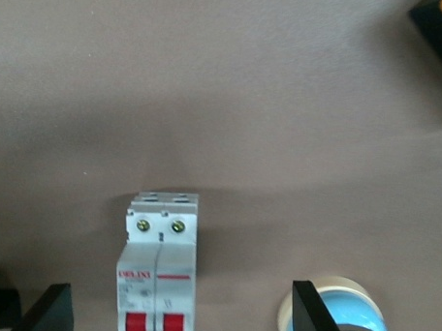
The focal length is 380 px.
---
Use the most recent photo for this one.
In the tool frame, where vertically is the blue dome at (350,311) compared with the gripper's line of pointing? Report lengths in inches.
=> 1.5 inches down.
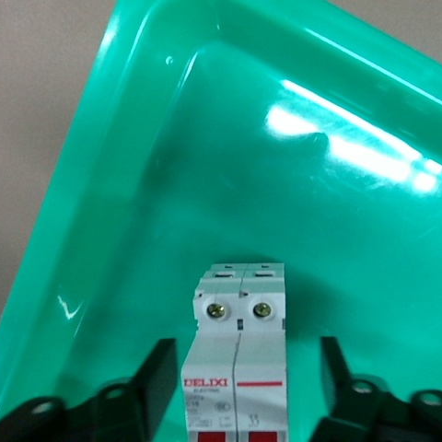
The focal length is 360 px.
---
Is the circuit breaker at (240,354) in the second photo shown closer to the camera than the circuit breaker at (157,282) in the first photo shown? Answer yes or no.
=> Yes.
